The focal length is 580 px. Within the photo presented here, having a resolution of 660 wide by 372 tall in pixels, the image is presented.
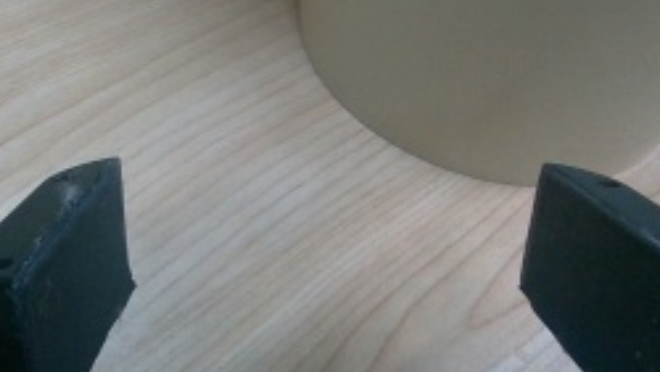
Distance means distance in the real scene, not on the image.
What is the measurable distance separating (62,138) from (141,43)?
0.146 ft

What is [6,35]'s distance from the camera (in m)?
0.178

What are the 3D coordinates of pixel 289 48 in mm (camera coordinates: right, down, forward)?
(-14, -46, 193)

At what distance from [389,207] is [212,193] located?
4.9cm

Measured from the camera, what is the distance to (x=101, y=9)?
0.627 feet

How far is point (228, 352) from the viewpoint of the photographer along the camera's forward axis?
0.133 m

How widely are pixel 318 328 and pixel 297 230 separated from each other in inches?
1.07

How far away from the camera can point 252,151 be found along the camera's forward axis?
0.545ft

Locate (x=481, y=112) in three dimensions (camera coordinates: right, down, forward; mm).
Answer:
(39, -19, 153)

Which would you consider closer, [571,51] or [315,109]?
[571,51]

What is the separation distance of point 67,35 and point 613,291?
17.3 cm

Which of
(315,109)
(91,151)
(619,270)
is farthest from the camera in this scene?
(315,109)

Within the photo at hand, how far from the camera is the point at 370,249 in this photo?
154 millimetres

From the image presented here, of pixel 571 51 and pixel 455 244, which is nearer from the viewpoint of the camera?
pixel 571 51

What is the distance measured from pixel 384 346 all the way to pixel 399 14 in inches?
3.22

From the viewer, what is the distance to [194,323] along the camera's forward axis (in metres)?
0.135

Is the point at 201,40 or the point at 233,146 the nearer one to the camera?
the point at 233,146

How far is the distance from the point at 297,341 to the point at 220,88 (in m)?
0.084

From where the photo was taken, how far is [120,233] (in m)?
0.093

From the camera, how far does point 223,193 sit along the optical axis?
0.515 feet

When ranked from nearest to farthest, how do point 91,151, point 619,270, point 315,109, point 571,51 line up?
point 619,270 < point 571,51 < point 91,151 < point 315,109

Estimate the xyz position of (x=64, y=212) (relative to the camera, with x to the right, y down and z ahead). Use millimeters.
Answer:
(-36, 4, 75)

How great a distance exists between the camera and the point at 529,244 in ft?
0.336
